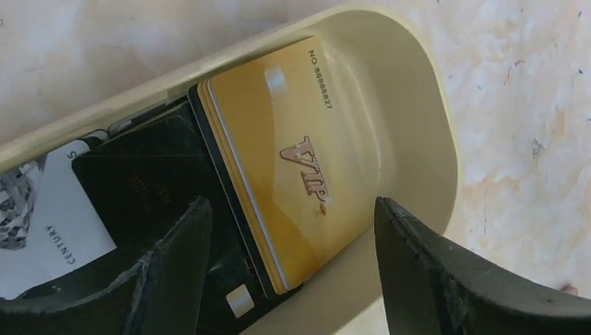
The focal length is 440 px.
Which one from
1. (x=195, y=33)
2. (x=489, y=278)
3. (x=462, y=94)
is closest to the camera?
(x=489, y=278)

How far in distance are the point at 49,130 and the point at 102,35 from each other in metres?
0.037

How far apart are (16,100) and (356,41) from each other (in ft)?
0.395

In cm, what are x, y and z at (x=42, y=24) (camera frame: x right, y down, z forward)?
(-7.9, -4.5, 13.5)

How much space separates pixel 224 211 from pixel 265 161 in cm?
2.3

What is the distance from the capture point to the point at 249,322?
17.0 cm

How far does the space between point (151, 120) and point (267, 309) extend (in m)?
0.084

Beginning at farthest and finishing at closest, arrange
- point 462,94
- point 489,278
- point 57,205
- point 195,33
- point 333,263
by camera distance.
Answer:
point 462,94 > point 333,263 > point 195,33 > point 57,205 > point 489,278

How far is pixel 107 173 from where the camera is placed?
13.9 centimetres

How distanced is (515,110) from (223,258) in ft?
0.615

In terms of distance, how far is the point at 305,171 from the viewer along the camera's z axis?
173 millimetres

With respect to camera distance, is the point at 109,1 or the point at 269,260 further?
the point at 269,260

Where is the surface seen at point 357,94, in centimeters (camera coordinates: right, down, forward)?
(2.6, -3.1, 18.8)

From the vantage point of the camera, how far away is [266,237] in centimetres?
16.5

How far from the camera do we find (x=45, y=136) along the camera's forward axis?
0.128 metres

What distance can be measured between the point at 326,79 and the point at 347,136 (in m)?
0.025

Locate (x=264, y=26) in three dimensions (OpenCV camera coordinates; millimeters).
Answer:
(-12, -55, 171)

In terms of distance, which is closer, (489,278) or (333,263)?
(489,278)

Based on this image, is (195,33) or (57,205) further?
(195,33)

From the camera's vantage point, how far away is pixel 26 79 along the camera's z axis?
0.135m

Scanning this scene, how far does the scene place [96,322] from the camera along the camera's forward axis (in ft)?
0.213

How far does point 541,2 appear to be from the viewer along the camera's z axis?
24.9cm

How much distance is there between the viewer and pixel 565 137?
0.910 feet
